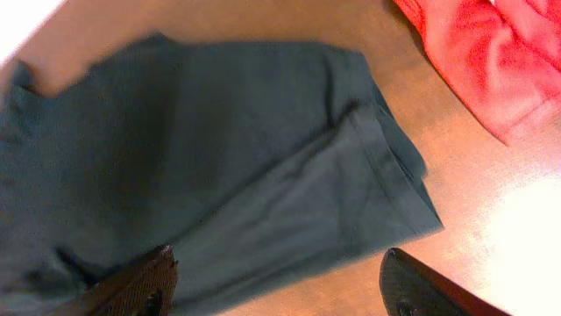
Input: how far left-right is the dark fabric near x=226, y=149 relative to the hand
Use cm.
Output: Left 6.5 cm
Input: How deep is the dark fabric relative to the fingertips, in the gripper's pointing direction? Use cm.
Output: 25.0 cm
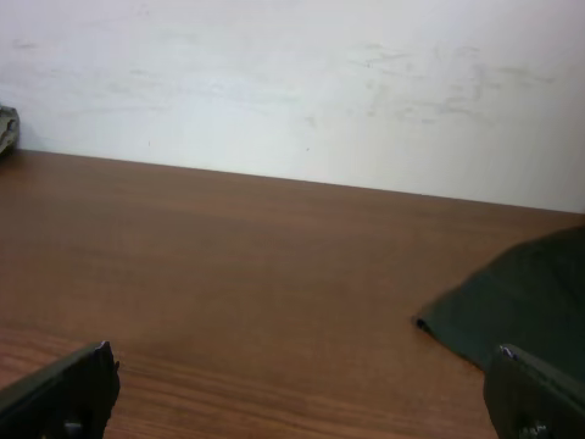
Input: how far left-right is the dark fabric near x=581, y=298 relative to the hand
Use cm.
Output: Right 28.4 cm
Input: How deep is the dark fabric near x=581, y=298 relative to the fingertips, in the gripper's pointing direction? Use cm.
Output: 25.9 cm
